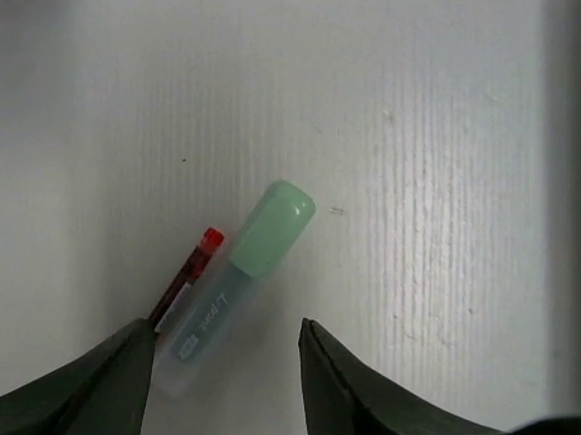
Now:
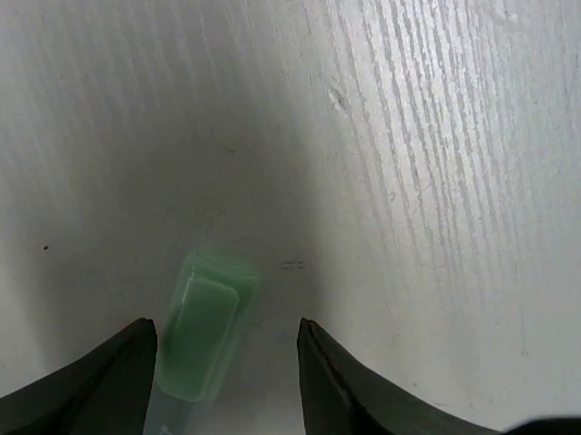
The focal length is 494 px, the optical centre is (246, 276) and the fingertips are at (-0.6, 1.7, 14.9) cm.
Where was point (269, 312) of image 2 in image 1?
[313, 239]
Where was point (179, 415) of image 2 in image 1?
[236, 287]
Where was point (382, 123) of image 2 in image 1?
[412, 137]
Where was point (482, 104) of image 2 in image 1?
[470, 141]
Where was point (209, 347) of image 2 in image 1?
[273, 239]
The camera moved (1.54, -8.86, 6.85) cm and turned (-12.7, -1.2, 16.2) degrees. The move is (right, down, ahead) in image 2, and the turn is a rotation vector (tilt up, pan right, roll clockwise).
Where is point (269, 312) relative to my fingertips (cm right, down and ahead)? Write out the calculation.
Same point in image 1: (313, 239)
Lens distortion: small
Corrected for the turn = (313, 239) rotated by (12.7, 1.2, -16.2) degrees = (297, 106)
Parallax in y = 106 − 312 = -206 px
Pixels from centre = 106 − 276 = -170 px
Depth = (focal length × move down − pixels from centre × move ahead) / parallax = (494 × (-8.86) − (-170) × 6.85) / (-206) = (-4376.84 − (-1164.5)) / (-206) = -3212.34 / (-206) = 15.6 cm
Right of the camera = (x − centre x) × depth / focal length = (269 − 246) × 15.6 / 494 = 0.7 cm
Down from the camera = (y − centre y) × depth / focal length = (312 − 276) × 15.6 / 494 = 1.1 cm
From the fingertips = (right, down, depth) − fingertips = (0.7, 1.1, 15.6) − (-0.6, 1.7, 14.9) = (1.3, -0.6, 0.7) cm
Between the fingers? maybe
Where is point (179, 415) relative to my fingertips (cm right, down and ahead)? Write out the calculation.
Same point in image 1: (236, 287)
Lens distortion: small
Corrected for the turn = (236, 287) rotated by (12.7, 1.2, -16.2) degrees = (234, 179)
Parallax in y = 179 − 415 = -236 px
Pixels from centre = 179 − 276 = -97 px
Depth = (focal length × move down − pixels from centre × move ahead) / parallax = (494 × (-8.86) − (-97) × 6.85) / (-236) = (-4376.84 − (-664.45)) / (-236) = -3712.39 / (-236) = 15.7 cm
Right of the camera = (x − centre x) × depth / focal length = (179 − 246) × 15.7 / 494 = -2.1 cm
Down from the camera = (y − centre y) × depth / focal length = (415 − 276) × 15.7 / 494 = 4.4 cm
From the fingertips = (right, down, depth) − fingertips = (-2.1, 4.4, 15.7) − (-0.6, 1.7, 14.9) = (-1.5, 2.7, 0.8) cm
Between the fingers? no
